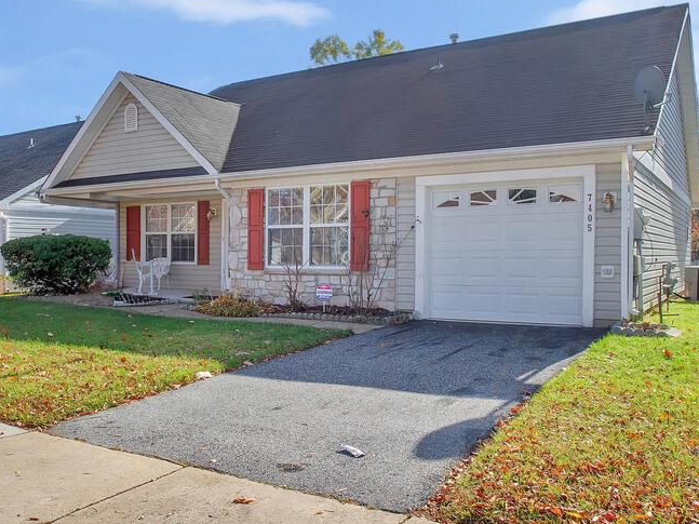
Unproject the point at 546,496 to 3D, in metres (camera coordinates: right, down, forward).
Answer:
(1.06, 1.26, 3.85)

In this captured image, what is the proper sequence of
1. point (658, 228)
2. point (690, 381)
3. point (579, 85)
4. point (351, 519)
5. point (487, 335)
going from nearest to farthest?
point (351, 519), point (690, 381), point (487, 335), point (579, 85), point (658, 228)

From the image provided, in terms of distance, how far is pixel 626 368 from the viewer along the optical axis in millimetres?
6953

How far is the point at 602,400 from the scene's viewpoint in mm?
5753

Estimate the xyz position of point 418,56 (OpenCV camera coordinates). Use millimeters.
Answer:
(1576, -4755, 15311)

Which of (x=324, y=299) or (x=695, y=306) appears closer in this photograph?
(x=324, y=299)

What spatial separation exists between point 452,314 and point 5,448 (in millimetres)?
7500

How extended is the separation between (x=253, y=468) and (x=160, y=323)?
6439 mm

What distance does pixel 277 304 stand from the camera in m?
12.6

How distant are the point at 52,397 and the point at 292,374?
2416 millimetres

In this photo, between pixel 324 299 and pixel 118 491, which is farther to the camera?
pixel 324 299

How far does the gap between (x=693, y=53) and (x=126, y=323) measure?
1274 cm

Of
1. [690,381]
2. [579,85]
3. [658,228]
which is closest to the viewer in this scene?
[690,381]

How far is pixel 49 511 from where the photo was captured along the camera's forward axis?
3776 millimetres

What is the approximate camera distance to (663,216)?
14021 mm

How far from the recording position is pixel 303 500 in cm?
398

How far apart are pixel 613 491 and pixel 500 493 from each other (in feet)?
1.96

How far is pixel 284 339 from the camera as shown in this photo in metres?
9.12

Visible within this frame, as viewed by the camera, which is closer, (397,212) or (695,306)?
(397,212)

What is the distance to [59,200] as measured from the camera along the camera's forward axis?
15757 millimetres

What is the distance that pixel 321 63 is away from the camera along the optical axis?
32783mm

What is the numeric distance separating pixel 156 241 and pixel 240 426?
11.2 m

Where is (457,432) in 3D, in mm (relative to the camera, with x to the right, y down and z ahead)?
(781, 1243, 5139)
